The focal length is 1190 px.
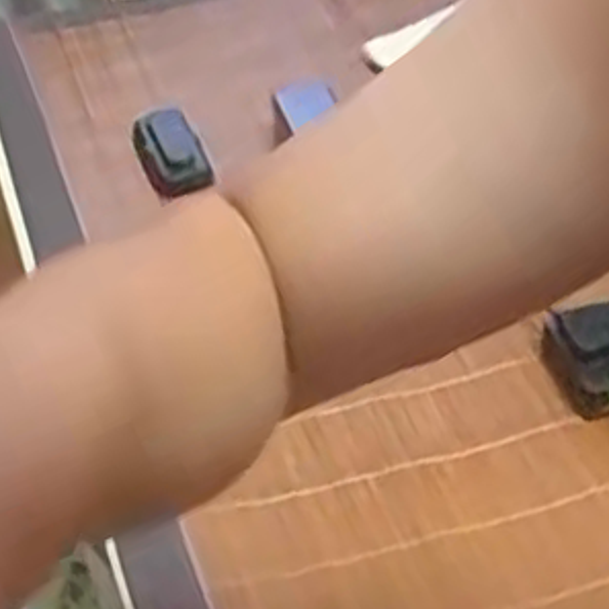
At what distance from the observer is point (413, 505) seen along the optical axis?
77.7 cm

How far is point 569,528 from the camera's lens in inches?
29.93

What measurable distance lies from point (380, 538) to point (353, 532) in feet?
0.056

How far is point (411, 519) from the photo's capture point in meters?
0.770

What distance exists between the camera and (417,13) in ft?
3.850

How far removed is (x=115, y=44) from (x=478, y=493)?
0.601 m

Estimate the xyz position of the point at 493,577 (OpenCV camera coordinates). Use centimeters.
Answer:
(11.3, 16.5, 73.5)

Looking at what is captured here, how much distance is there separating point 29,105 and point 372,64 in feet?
1.077

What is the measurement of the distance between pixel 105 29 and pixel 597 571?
72.0cm

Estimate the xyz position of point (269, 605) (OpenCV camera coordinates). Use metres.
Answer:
(-0.021, 0.180, 0.713)

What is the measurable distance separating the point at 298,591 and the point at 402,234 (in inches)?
15.60

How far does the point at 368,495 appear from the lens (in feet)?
2.559

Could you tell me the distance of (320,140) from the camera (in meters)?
0.398

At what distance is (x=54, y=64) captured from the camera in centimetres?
110.9

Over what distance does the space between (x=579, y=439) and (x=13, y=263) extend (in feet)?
3.749

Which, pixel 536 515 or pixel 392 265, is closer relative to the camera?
pixel 392 265

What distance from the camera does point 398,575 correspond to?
73.9 cm

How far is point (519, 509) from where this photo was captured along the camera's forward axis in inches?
30.53

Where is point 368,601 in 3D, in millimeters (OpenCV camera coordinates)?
(38, 179, 724)
